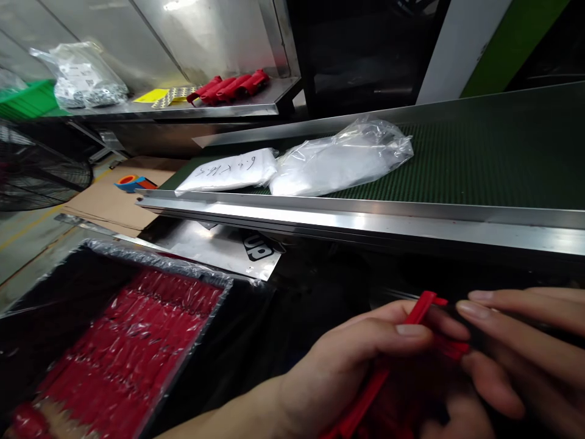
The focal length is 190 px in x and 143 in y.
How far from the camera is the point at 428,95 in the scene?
0.40m

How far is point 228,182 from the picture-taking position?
42.6 cm

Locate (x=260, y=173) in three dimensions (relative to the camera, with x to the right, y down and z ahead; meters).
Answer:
(-0.066, -0.130, 0.418)

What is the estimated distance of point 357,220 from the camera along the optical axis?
0.28 metres

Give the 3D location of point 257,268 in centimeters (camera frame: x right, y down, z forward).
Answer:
(-10.0, 19.0, 57.8)

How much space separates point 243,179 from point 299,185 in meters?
0.14

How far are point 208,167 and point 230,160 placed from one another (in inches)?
2.28

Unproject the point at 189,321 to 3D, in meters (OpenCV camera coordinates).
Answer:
(-0.278, 0.369, 0.543)

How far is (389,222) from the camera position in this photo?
0.848 feet

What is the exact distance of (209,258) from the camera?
0.64 m

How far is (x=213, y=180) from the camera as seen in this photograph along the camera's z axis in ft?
1.46

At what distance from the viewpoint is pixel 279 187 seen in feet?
1.22

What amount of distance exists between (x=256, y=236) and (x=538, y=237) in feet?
1.92

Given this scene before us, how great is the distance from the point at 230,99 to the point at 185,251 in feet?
1.96

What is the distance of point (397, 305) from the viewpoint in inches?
5.48

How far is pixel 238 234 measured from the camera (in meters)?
0.68

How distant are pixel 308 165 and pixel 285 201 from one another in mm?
115
